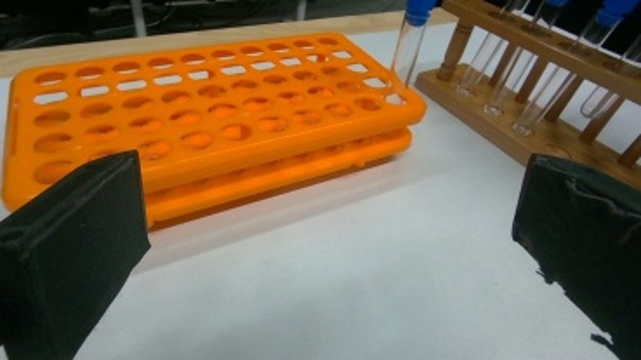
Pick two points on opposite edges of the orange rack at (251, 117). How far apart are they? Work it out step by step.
True size ≈ 24.1 cm
Opposite edges: (4, 156), (423, 104)
Apparent size = √((423 - 4)² + (156 - 104)²) = 422 px
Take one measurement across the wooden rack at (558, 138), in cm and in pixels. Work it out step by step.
True size ≈ 8.5 cm
Opposite edges: (524, 164), (572, 54)
Apparent size = √((572 - 524)² + (164 - 54)²) = 120 px
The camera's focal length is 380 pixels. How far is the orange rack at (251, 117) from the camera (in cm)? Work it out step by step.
Depth = focal length · true size / apparent size = 380 · 24.1 / 422 = 21.7 cm
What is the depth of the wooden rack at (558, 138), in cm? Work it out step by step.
Depth = focal length · true size / apparent size = 380 · 8.5 / 120 = 26.9 cm
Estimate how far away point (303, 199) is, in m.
0.24
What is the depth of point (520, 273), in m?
0.21
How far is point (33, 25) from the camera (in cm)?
170.7
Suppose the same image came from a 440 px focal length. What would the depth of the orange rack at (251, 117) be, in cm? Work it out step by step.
Depth = focal length · true size / apparent size = 440 · 24.1 / 422 = 25.1 cm
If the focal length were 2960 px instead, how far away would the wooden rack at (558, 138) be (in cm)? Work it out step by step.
Depth = focal length · true size / apparent size = 2960 · 8.5 / 120 = 209.7 cm
